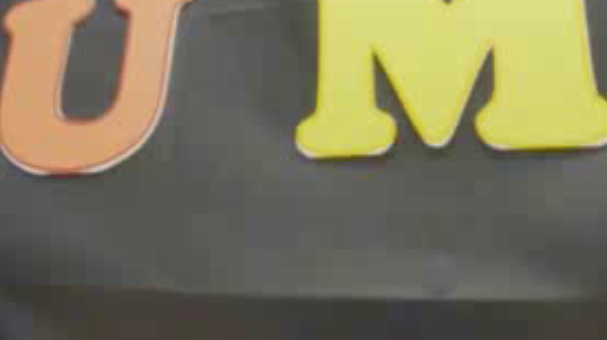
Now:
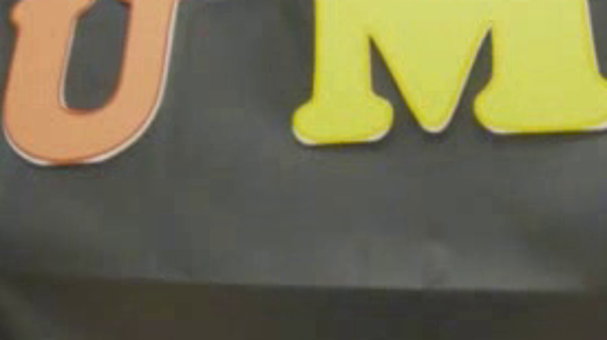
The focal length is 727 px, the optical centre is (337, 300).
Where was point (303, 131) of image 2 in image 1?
[306, 144]
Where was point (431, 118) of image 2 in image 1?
[433, 133]
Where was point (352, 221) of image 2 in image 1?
[354, 233]
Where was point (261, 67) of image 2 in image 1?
[263, 80]
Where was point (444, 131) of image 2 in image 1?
[446, 146]
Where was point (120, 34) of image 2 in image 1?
[118, 44]
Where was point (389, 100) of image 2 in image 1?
[392, 115]
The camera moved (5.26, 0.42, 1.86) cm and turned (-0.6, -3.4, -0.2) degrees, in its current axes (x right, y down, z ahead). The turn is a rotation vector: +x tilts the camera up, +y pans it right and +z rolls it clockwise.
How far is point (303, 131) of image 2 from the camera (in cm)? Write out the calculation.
Match in image 1: (306, 144)
Lens distortion: too large to triangulate
Depth ≈ 83.5 cm
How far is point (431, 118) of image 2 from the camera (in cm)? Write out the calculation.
Match in image 1: (433, 133)
Lens distortion: too large to triangulate
Depth ≈ 77.0 cm
